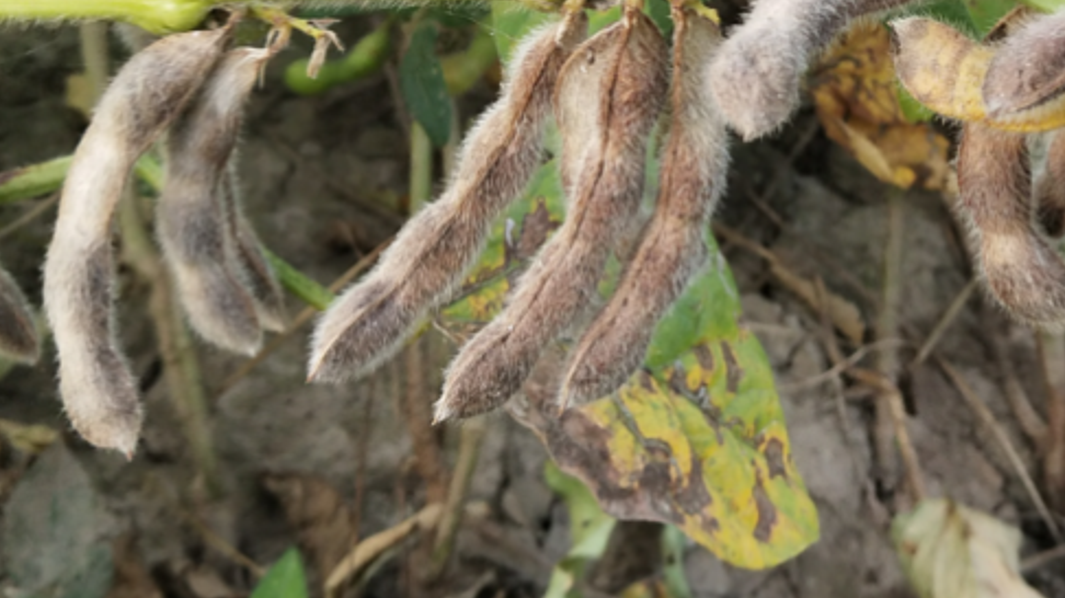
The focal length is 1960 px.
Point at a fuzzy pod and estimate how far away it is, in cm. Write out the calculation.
Position in the image: (93, 224)
Endpoints: (75, 430), (158, 40)
Size in the image = sqrt((158 - 75)^2 + (430 - 40)^2) = 399 px
Physical size: about 4.1 cm
Distance = focal length * physical size / size in the image = 1960 * 4.1 / 399 = 20.1 cm
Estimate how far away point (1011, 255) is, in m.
0.187
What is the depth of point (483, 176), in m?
0.192
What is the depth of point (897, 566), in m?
0.338
